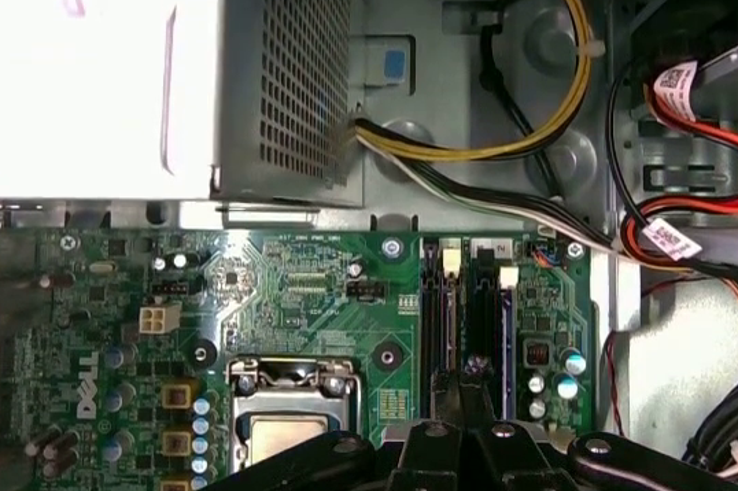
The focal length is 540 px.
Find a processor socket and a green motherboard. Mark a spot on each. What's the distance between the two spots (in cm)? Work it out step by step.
Processor socket: pixel (291, 399), depth ≈ 21.1 cm
Green motherboard: pixel (194, 353), depth ≈ 21.8 cm
Offset across the image ≈ 4.4 cm
Depth offset = 21.8 - 21.1 = 0.7 cm
Straight-line distance = √(offset across the image² + depth offset²) = √(4.4² + 0.7²) = 4.5 cm
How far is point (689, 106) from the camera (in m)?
0.160
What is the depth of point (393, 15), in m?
0.237
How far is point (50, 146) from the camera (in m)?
0.079
